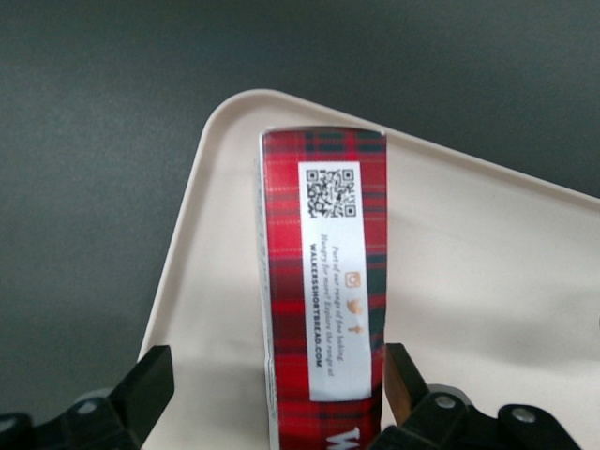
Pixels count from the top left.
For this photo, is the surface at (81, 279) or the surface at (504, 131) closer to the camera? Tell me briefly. The surface at (81, 279) is nearer the lens.
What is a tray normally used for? A tray is normally used for holding or carrying items.
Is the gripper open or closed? It is open.
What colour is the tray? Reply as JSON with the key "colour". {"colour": "cream"}
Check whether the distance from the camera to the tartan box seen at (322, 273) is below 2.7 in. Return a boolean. false
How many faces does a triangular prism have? A triangular prism has five faces.
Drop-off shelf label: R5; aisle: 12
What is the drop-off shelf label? R5
